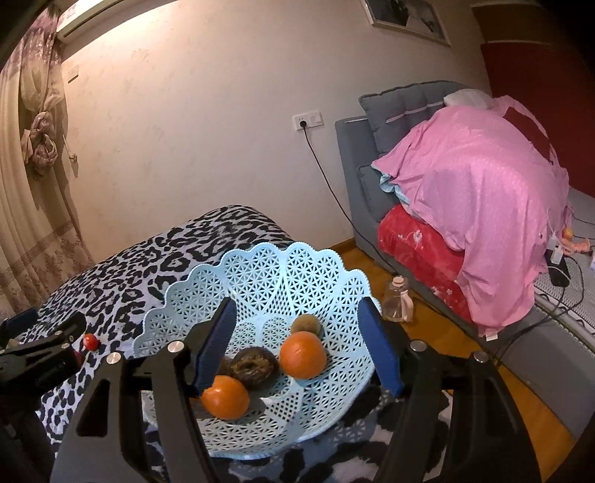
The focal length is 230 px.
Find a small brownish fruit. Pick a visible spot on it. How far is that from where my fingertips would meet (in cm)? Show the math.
Where the fingertips would meet: at (296, 306), depth ≈ 12.9 cm
Small brownish fruit: at (305, 324), depth ≈ 18.9 cm
Ahead = object depth − fingertip depth = 18.9 − 12.9 = 6.0 cm
Right of the fingertips ≈ 0.8 cm
Down from the fingertips ≈ 3.3 cm
Distance = √(ahead² + right² + down²) = √(6.0² + 0.8² + 3.3²) = 6.9 cm
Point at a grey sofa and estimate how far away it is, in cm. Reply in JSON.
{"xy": [356, 155], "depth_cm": 122.4}
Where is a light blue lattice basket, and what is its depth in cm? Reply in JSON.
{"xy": [260, 275], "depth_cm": 25.7}
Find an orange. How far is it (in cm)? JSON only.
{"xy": [225, 396], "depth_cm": 12.9}
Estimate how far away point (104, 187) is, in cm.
92.1
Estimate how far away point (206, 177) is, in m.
1.12
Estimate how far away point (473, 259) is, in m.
0.62
